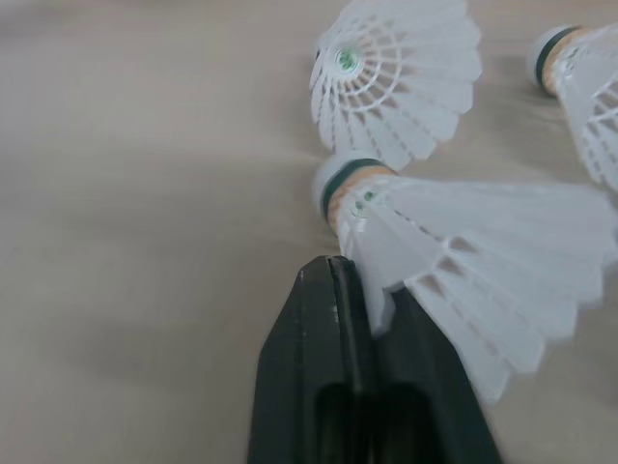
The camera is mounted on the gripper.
1. For my depth test, please say which of pixel <574, 130> and pixel <367, 311> is the farther object. Use a full sentence.
Out of pixel <574, 130> and pixel <367, 311>, the one further from the camera is pixel <574, 130>.
2. For my depth test, please say which of pixel <141, 286> and pixel <436, 39> is the farther object. Use a full sentence.
Out of pixel <141, 286> and pixel <436, 39>, the one further from the camera is pixel <436, 39>.
3. If I drew a straight line from pixel <235, 222> to pixel <436, 39>, how long would it be in inches? Use a full sentence.
The distance separating pixel <235, 222> and pixel <436, 39> is roughly 4.4 inches.
4. Measure pixel <399, 142> to pixel <141, 286>, straight line. Report lengths in inches. Use a full sentence.
distance from pixel <399, 142> to pixel <141, 286> is roughly 4.4 inches
